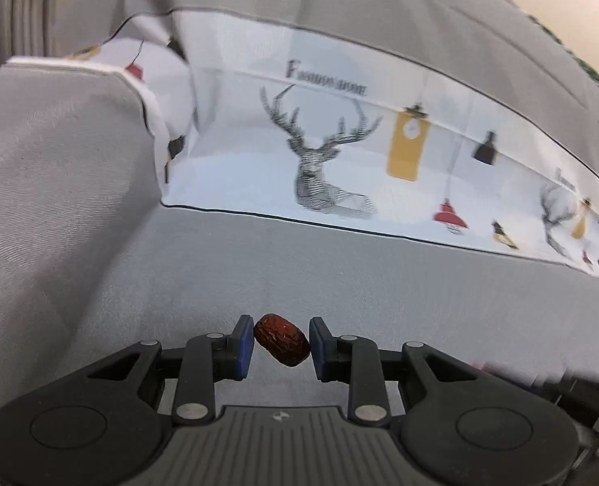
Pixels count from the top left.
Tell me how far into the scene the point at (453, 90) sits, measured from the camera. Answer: Approximately 41.4 cm.
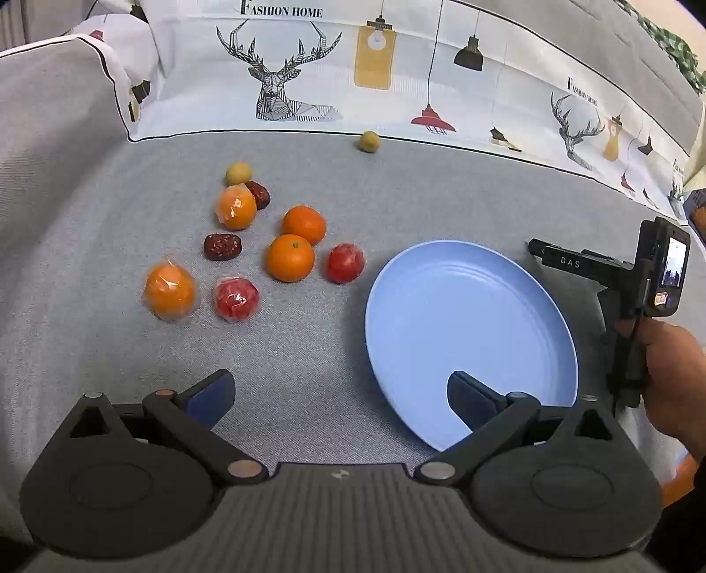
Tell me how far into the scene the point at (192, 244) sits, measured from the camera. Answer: Approximately 26.8 cm.
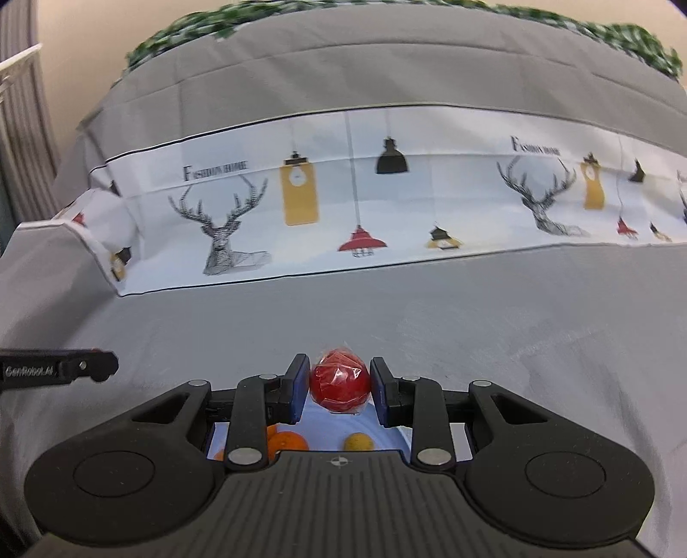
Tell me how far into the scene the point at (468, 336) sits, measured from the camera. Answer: Approximately 35.1 cm.
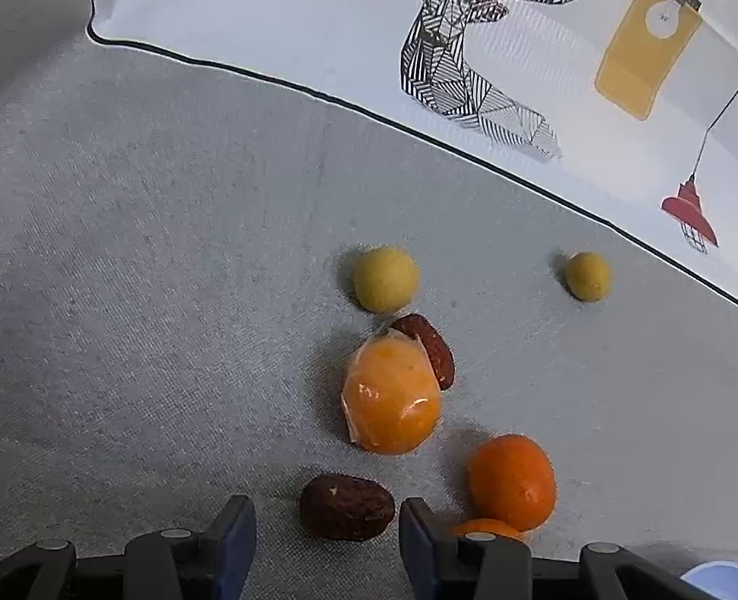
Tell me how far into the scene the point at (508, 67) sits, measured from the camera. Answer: Approximately 37.2 cm.
